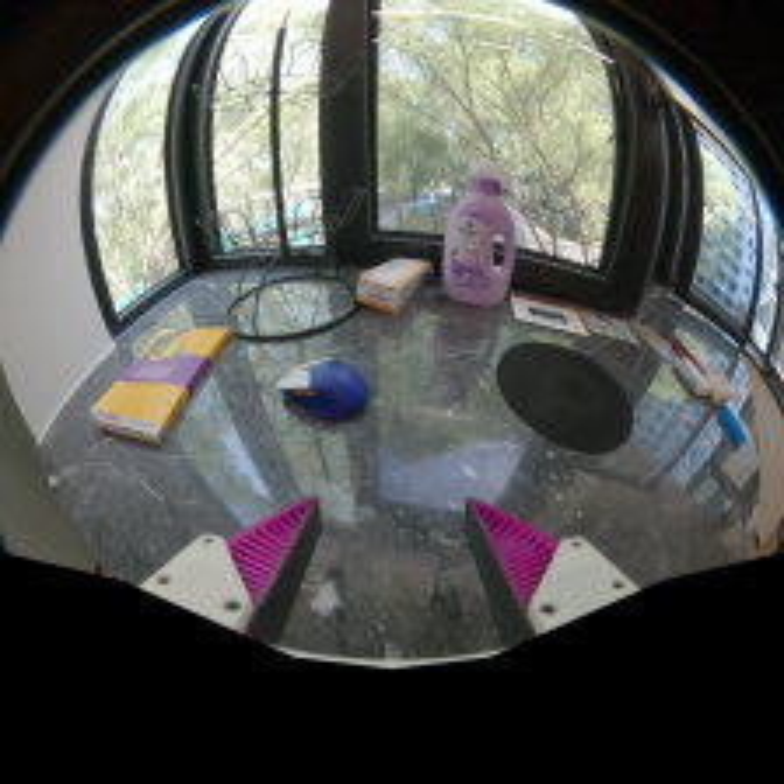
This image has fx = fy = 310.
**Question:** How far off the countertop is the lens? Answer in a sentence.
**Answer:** It's 24.1 cm up.

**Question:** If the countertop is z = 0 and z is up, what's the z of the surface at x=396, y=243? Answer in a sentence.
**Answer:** It's 7.8 cm up.

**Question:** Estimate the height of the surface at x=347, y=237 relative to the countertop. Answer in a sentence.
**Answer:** It's 8.7 cm up.

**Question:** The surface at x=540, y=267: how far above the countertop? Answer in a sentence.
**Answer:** Its height is 7.1 cm.

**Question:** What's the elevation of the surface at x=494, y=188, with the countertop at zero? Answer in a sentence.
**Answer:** Its height is 22.5 cm.

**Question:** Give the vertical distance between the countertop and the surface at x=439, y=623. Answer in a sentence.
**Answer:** Its height is 0.0 cm.

